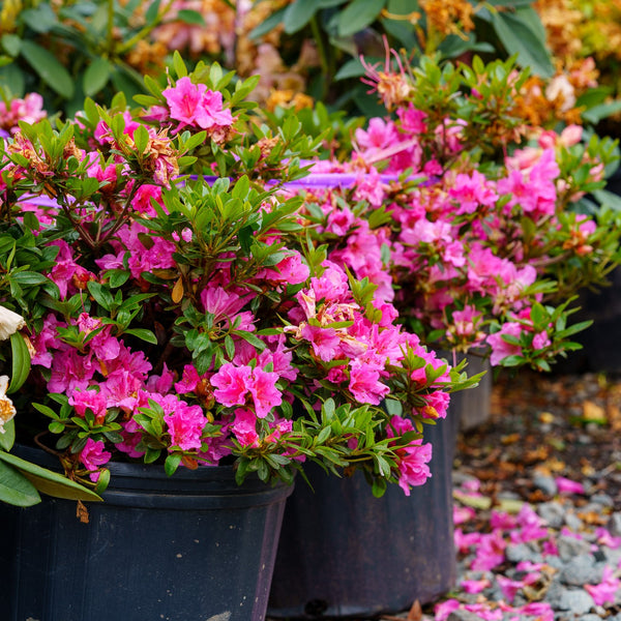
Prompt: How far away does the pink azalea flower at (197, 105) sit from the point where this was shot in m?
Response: 1.17m

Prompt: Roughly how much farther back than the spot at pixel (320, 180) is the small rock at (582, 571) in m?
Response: 0.27m

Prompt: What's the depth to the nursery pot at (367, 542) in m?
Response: 1.44m

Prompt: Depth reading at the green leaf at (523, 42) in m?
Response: 1.72m

